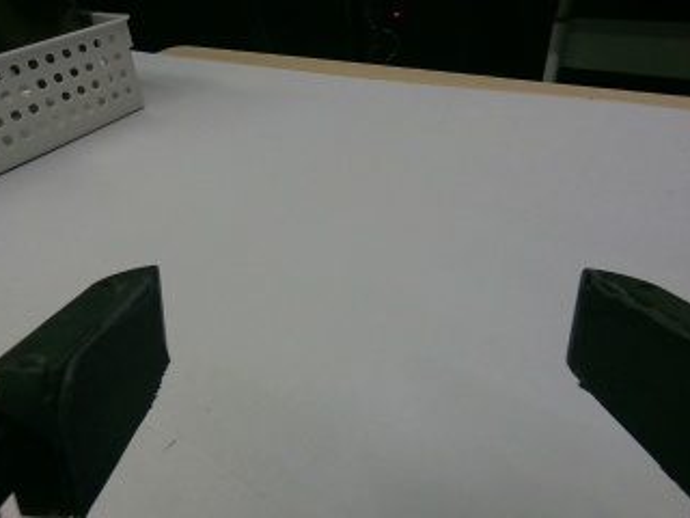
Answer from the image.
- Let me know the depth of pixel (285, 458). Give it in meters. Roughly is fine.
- 0.17 m
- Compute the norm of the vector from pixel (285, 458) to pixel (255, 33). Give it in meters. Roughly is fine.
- 1.65 m
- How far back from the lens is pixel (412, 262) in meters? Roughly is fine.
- 0.25 m
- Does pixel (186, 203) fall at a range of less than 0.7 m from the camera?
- yep
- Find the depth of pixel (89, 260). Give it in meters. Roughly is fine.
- 0.27 m
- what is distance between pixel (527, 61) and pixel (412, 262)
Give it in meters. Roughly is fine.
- 1.60 m
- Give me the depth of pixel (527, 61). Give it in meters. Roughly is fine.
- 1.59 m
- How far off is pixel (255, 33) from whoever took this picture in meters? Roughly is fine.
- 1.56 m
